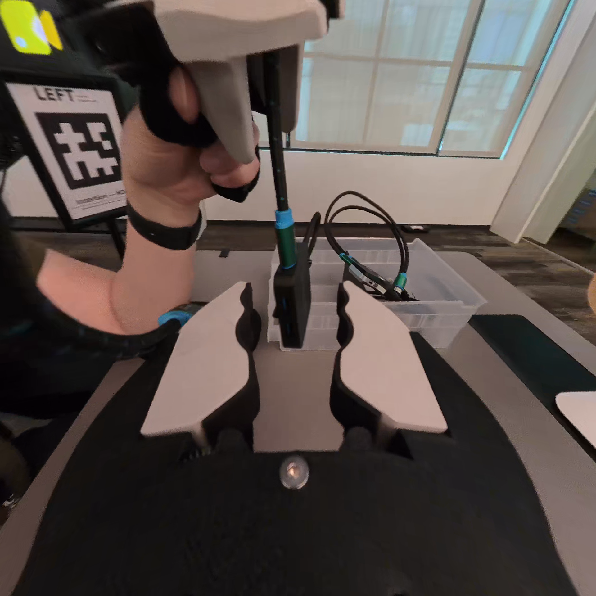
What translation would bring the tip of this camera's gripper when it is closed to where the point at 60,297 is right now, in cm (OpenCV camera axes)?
(-26.1, 0.7, 13.1)

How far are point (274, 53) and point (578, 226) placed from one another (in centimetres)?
396.3

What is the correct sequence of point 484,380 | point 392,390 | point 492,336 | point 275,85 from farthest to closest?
point 492,336 → point 484,380 → point 275,85 → point 392,390

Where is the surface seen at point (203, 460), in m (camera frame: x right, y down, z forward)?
(-0.020, 0.034, 0.052)

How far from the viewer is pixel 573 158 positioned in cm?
239.9

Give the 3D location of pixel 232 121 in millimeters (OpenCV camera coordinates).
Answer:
(-29, -78, 110)

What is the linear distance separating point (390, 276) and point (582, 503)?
386mm

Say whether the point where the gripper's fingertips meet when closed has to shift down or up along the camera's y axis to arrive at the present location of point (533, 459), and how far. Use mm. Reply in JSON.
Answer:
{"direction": "down", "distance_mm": 182}

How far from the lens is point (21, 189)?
7.729ft

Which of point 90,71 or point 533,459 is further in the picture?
point 90,71

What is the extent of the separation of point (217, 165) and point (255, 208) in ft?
9.01

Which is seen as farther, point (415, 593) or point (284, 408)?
point (284, 408)

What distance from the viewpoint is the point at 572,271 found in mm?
2247

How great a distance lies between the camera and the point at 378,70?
2207 mm

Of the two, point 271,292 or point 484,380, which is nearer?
point 484,380

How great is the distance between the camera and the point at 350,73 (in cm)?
220.7

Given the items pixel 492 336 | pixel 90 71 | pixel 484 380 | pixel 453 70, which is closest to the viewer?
pixel 484 380

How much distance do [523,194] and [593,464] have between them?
336.2cm

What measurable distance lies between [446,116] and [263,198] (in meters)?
1.95

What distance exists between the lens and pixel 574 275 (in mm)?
2164

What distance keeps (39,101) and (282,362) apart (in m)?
0.72

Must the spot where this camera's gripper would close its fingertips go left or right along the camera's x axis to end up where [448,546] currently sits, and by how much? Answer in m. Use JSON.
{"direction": "right", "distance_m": 0.026}

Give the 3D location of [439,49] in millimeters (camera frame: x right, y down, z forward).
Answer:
(1218, -2133, 2150)

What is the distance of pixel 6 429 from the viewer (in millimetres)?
396

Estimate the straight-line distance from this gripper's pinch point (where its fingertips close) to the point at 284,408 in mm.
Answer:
219

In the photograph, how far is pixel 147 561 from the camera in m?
0.04

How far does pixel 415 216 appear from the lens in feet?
9.52
